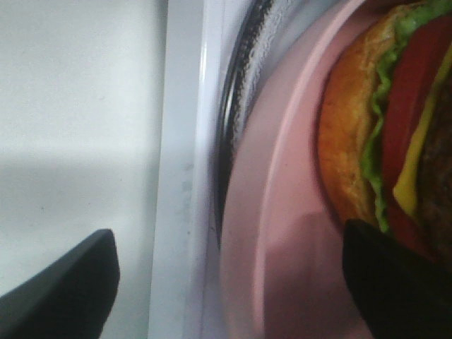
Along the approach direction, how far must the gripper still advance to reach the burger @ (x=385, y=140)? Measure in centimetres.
Around 0.8 centimetres forward.
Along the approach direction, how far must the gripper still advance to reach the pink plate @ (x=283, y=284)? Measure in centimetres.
Around 0.9 centimetres forward.
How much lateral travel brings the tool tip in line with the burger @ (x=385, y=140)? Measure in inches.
It's 2.0 inches right.
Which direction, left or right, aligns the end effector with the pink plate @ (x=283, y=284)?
It's right for the pink plate @ (x=283, y=284).
